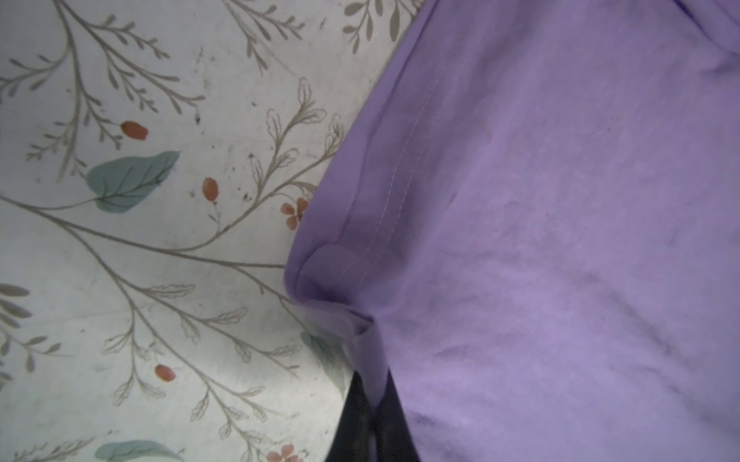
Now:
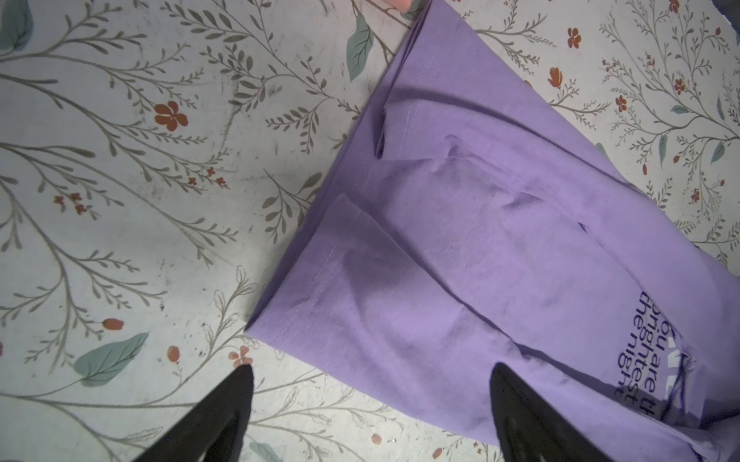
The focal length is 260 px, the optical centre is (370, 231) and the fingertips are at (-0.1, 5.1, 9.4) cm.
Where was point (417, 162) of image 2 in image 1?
out of view
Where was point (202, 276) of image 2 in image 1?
[252, 84]
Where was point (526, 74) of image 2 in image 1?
out of view
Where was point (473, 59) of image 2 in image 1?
out of view
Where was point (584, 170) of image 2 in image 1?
out of view
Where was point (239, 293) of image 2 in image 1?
[300, 121]
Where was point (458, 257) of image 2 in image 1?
[615, 147]
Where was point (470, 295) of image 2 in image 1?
[623, 209]
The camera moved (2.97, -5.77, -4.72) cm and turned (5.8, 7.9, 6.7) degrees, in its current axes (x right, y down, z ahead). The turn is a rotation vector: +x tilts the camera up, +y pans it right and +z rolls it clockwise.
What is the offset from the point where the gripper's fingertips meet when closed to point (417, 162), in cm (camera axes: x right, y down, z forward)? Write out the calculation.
In image 1: out of view, so can't triangulate
Depth by eye ≈ 17.6 cm
Right of the camera ≈ 3.2 cm
Down from the camera ≈ -4.4 cm
From the fingertips = (right, down, depth) − fingertips = (3.2, -4.4, 17.6) − (-0.1, 5.1, 9.4) = (3.3, -9.5, 8.2) cm
Between the fingers? no
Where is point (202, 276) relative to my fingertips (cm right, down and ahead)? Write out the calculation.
In image 1: (252, 84)
Lens distortion: small
Without the rotation = (252, 84) rotated by (-5.8, -7.9, -6.7) degrees = (197, 124)
Parallax in y = 124 − 276 = -152 px
Pixels from centre = 124 − 231 = -107 px
Depth = (focal length × move down − pixels from centre × move ahead) ÷ parallax = (260 × (-5.77) − (-107) × (-4.72)) ÷ (-152) = (-1500.2 − 505.04) ÷ (-152) = -2005.24 ÷ (-152) = 13.2 cm
Right of the camera ≈ -8.5 cm
Down from the camera ≈ 2.1 cm
From the fingertips = (right, down, depth) − fingertips = (-8.5, 2.1, 13.2) − (-0.1, 5.1, 9.4) = (-8.4, -3.0, 3.8) cm
Between the fingers? no
